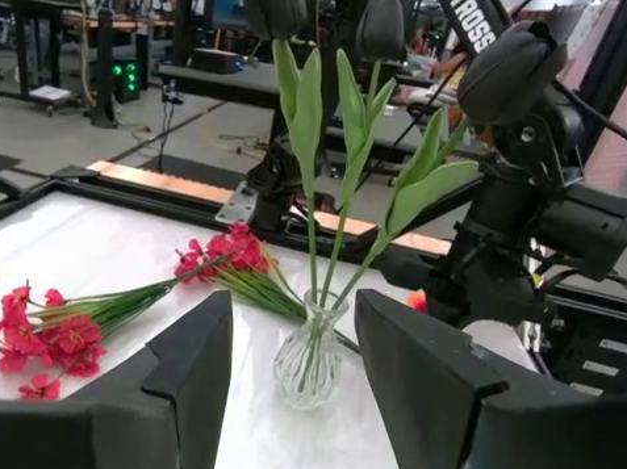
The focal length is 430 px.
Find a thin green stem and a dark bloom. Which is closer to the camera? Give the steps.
Thin green stem: at (343, 216), depth ~ 34.3 cm
Dark bloom: at (509, 74), depth ~ 18.9 cm
Compare the depths: 18.9 < 34.3
Closer to the camera: dark bloom
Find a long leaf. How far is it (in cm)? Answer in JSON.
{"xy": [422, 192], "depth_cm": 24.4}
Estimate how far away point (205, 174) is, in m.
3.339
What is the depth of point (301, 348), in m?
0.369
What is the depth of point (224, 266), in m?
0.549
